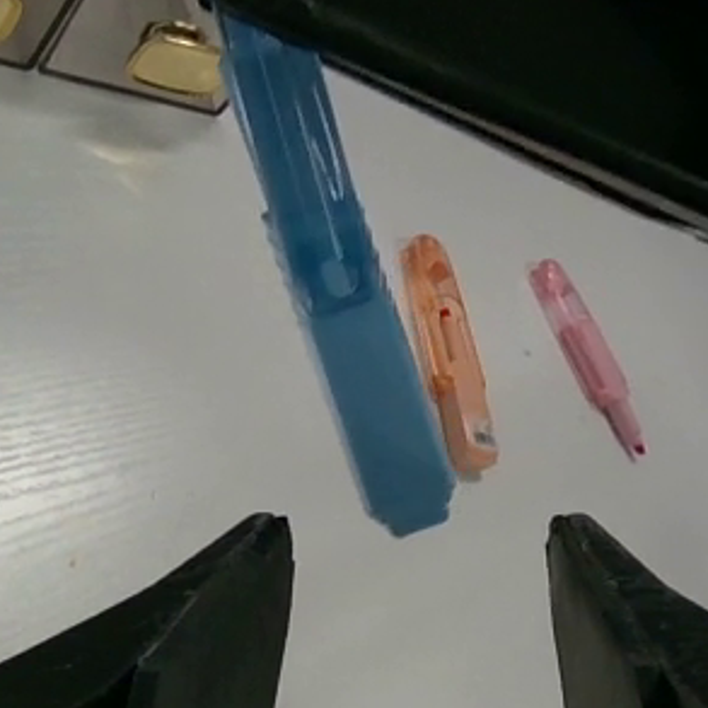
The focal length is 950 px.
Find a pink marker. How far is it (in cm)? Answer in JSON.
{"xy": [578, 334], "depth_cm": 50.2}
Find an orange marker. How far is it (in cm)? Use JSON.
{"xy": [450, 358], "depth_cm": 42.2}
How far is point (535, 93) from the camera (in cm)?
10.3
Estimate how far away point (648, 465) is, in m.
0.52
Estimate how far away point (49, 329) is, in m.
0.30
